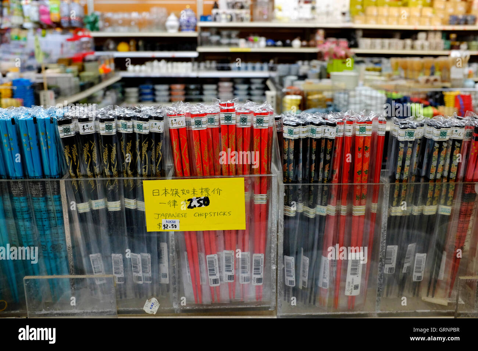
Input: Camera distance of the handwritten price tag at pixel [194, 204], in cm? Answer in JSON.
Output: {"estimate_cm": 73.1}
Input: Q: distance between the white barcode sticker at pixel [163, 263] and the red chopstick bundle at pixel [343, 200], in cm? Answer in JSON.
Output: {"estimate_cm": 22.5}
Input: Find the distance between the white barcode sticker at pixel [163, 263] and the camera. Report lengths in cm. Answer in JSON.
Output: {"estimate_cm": 74.8}
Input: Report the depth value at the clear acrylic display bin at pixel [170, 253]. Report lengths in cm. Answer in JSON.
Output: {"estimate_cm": 74.2}
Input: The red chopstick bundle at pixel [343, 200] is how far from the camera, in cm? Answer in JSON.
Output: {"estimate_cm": 73.5}
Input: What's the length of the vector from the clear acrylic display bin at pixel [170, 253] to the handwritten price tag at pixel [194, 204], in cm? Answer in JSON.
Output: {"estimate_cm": 6.6}
